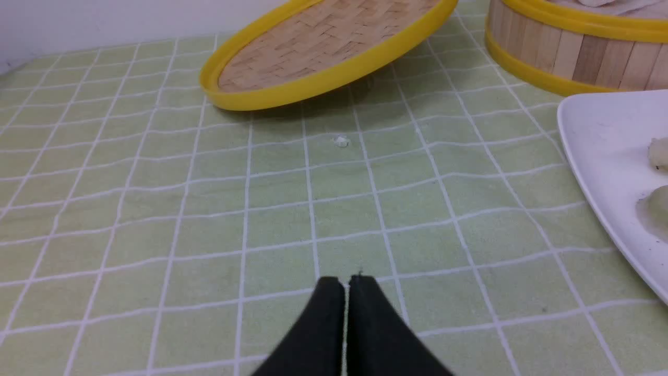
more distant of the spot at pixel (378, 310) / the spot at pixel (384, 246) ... The spot at pixel (384, 246)
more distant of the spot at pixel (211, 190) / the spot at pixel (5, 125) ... The spot at pixel (5, 125)
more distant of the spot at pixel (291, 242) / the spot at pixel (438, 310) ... The spot at pixel (291, 242)
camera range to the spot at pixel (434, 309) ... 272mm
